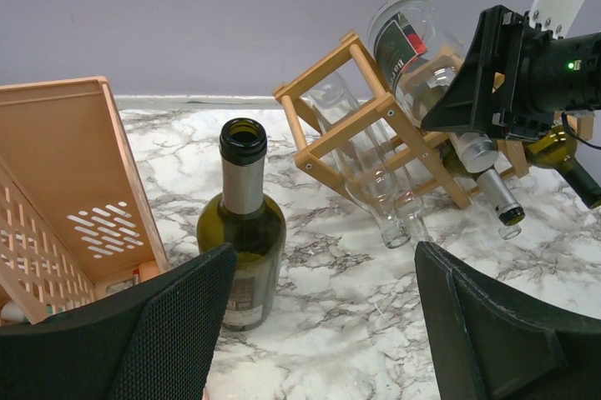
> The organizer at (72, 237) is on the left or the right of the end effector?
left
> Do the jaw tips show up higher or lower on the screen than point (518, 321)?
higher
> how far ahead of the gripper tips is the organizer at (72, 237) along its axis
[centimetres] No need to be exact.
12 centimetres
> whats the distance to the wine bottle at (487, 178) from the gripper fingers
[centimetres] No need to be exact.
36 centimetres
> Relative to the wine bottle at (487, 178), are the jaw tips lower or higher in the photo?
lower
